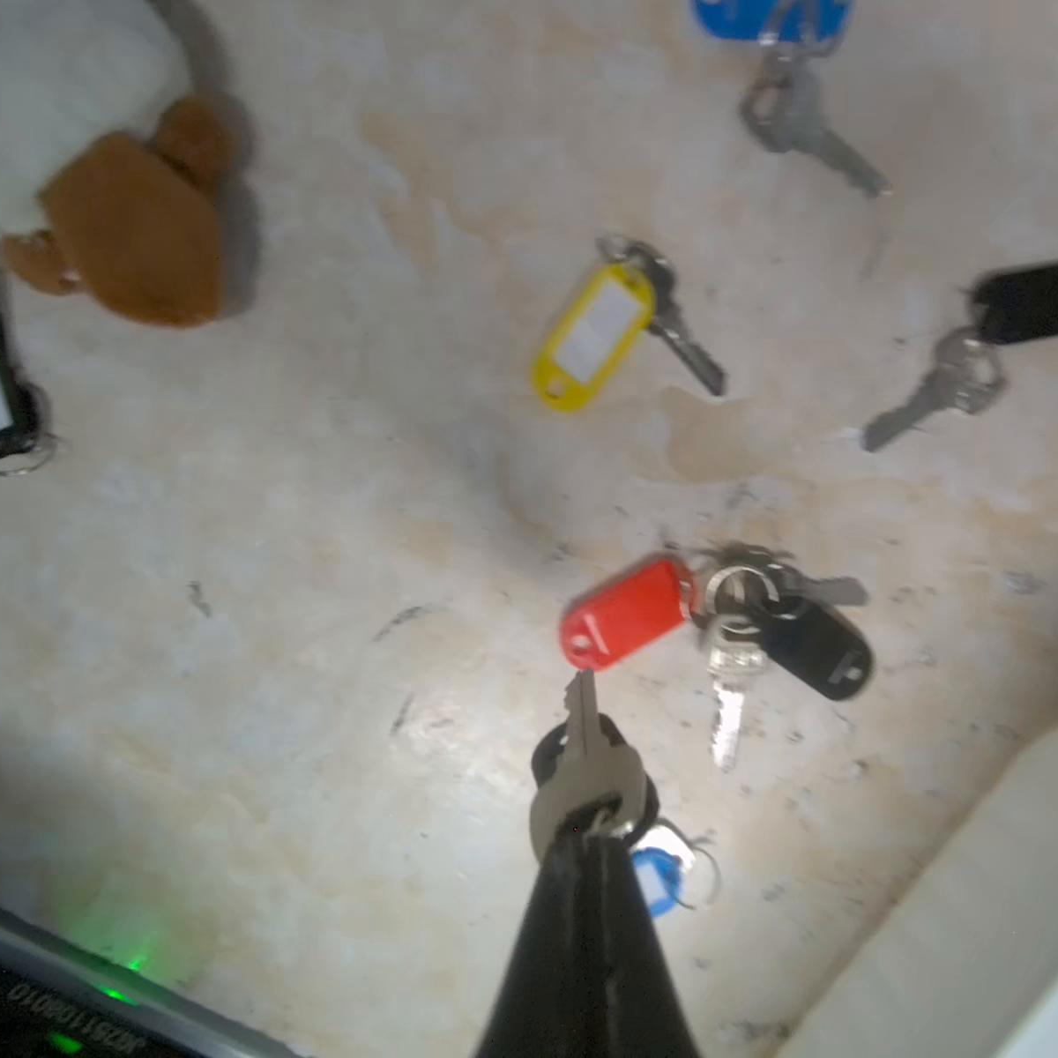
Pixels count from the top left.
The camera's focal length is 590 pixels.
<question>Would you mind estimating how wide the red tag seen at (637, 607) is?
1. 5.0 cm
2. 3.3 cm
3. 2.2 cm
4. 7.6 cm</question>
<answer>3.</answer>
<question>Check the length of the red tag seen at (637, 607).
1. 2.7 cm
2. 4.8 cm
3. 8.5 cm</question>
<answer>2.</answer>
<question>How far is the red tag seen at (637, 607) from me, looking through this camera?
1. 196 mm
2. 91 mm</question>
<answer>1.</answer>
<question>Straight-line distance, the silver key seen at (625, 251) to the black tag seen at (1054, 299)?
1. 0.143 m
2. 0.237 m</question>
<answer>1.</answer>
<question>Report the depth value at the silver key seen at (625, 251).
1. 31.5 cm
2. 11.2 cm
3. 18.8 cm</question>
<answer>3.</answer>
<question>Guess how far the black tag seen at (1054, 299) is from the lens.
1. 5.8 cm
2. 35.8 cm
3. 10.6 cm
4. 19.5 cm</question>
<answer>4.</answer>
